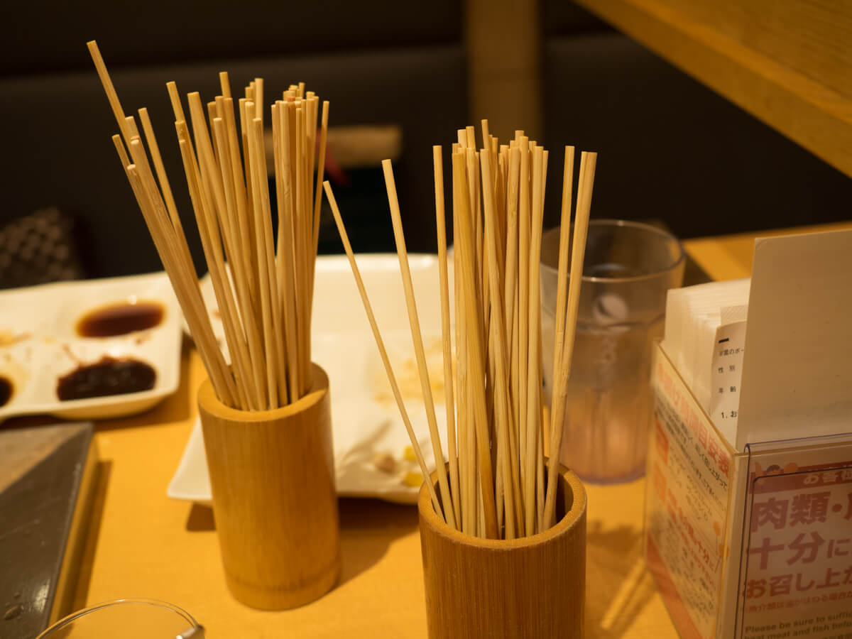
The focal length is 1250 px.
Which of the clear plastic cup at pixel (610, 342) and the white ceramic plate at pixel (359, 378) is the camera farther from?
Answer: white ceramic plate
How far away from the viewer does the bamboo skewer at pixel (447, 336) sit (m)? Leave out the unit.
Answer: 0.450
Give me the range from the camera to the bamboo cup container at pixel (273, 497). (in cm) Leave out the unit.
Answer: 50.6
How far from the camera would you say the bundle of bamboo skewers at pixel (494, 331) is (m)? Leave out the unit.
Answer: 0.444
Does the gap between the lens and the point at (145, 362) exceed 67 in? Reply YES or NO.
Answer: NO
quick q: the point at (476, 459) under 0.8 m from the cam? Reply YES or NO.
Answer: YES
